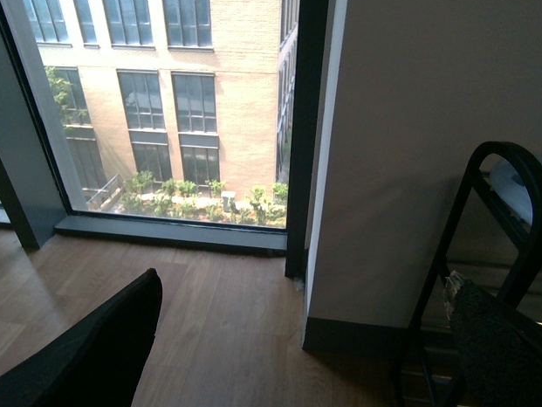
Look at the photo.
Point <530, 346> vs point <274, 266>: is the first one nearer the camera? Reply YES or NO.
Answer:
YES
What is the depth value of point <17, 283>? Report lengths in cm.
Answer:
97.5
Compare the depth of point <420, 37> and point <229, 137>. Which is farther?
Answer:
point <229, 137>
